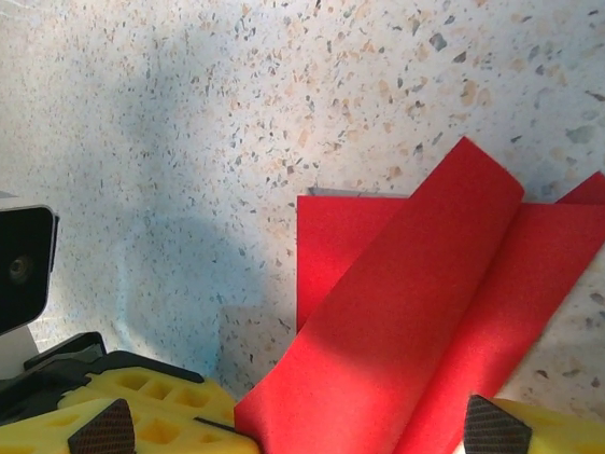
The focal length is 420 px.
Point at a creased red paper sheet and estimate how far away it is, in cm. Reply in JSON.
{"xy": [331, 410], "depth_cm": 11.1}
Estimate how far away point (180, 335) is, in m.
0.209
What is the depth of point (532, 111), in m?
0.089
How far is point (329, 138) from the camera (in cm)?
12.9
